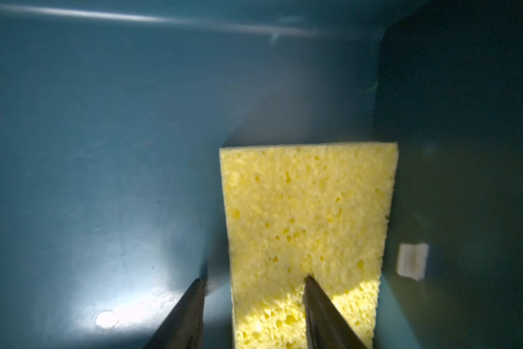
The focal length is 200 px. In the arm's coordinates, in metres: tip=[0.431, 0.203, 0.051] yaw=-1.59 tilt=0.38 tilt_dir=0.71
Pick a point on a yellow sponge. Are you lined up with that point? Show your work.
Yellow sponge: pixel (309, 197)
Where the gripper would land: (256, 288)
Gap right in the image ≈ 0.022 m
Gap up in the image ≈ 0.045 m
Image right, in the arm's axes = (cos(yaw), sin(yaw)) = (cos(-1.59), sin(-1.59)) = (-0.019, -1.000)
Image up, in the arm's axes = (-sin(yaw), cos(yaw)) = (1.000, -0.019)
Move = gap right × image right + gap up × image up = 0.022 × (-0.019, -1.000) + 0.045 × (1.000, -0.019) = (0.045, -0.023) m
New position = tip + move = (0.431, 0.203) + (0.045, -0.023) = (0.476, 0.180) m
Distance to move = √(0.045² + (-0.023)²) = 0.051 m
Lined up (within 0.02 m)? 0.051 ≥ 0.02, so no
